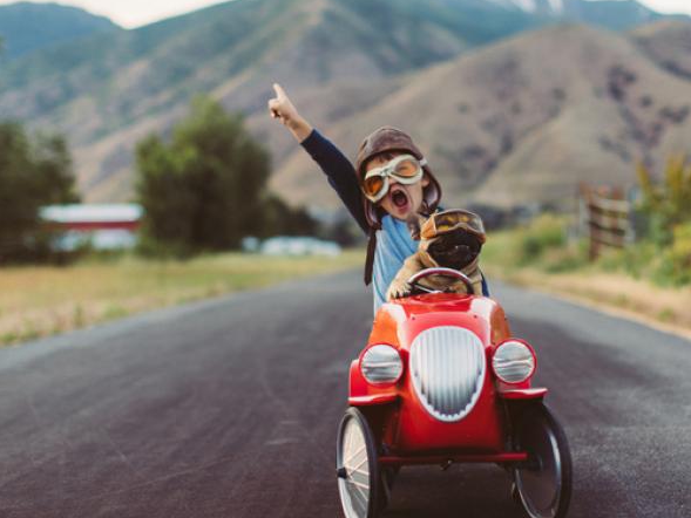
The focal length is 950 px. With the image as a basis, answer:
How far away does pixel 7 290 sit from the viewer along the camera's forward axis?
81.7ft

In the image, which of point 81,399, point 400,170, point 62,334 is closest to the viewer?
point 400,170

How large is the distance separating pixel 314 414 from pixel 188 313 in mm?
11801

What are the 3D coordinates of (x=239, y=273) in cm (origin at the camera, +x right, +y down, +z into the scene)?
(-436, 61, 3984)

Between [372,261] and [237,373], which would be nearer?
[372,261]

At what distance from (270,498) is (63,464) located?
5.52 ft

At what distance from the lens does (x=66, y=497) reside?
522 cm

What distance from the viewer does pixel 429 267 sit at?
15.5 ft

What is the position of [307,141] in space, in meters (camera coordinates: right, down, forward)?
(-0.22, -0.68, 5.55)

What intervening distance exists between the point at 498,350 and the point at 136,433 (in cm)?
358

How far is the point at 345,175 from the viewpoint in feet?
18.1

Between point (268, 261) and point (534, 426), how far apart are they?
5235cm

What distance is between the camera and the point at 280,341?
1300 centimetres

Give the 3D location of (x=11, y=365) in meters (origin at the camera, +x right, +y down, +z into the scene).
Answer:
(-3.82, 1.22, 11.16)

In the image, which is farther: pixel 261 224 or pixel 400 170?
pixel 261 224

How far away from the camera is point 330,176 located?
5586 millimetres

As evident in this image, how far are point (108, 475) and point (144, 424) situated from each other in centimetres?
161

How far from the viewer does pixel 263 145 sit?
79.2m

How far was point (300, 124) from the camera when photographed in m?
5.59

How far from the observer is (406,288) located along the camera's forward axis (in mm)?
4688

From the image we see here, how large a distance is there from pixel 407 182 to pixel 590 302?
15.1 metres

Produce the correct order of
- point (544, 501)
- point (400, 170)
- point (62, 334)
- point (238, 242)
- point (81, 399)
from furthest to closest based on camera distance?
point (238, 242), point (62, 334), point (81, 399), point (400, 170), point (544, 501)

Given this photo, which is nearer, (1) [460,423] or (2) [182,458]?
(1) [460,423]
